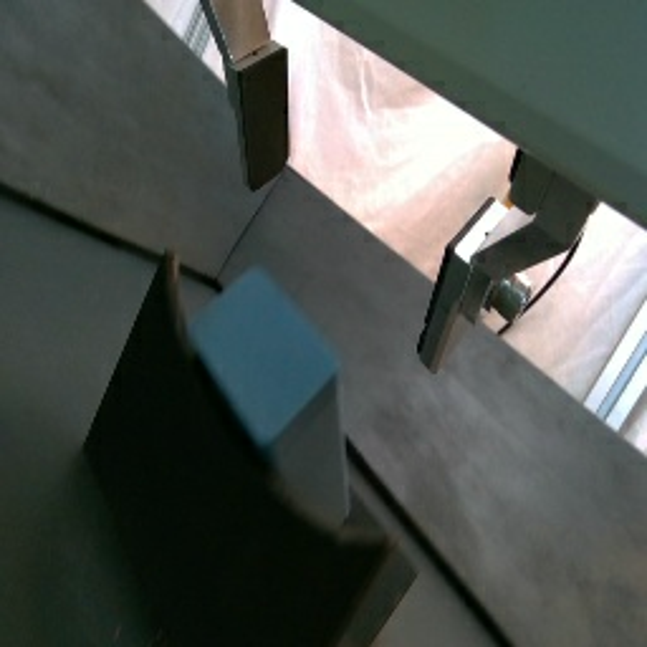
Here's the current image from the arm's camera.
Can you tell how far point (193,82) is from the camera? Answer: 46.1 cm.
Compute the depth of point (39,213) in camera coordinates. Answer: 31.0 cm.
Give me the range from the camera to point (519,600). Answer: 28.5 cm.
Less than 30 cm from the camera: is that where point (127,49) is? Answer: No.
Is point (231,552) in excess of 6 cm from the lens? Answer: Yes.
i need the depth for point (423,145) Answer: 63.1 cm.
